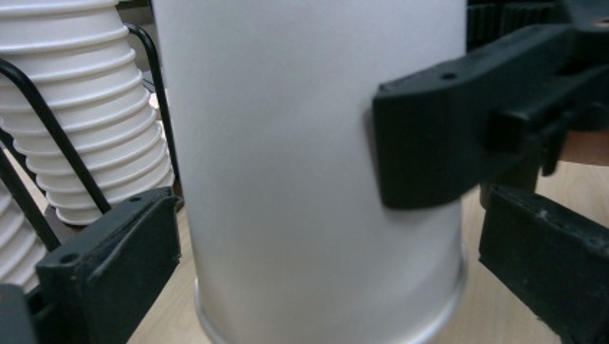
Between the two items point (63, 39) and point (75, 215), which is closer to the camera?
point (63, 39)

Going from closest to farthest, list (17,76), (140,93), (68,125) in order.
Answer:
(17,76) → (68,125) → (140,93)

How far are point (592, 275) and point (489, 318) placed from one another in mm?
135

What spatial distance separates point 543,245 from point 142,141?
0.725 ft

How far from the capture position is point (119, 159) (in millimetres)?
200

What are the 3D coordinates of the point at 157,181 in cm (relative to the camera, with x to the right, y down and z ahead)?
(-10.8, 0.7, 22.8)

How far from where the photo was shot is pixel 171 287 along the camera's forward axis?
186 millimetres

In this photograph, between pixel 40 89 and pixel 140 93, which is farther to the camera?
pixel 140 93

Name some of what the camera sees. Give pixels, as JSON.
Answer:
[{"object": "cup", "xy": [309, 178]}]

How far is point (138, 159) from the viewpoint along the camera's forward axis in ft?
0.696

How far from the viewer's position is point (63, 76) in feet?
0.542

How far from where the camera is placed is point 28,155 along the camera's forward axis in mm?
186

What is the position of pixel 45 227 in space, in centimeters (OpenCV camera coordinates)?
(-14.4, 3.1, 17.2)

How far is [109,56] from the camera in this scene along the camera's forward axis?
0.596 ft

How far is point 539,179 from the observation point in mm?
260

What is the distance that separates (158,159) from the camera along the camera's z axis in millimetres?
228

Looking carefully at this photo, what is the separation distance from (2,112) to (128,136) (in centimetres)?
6.1

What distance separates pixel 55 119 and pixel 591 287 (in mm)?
221
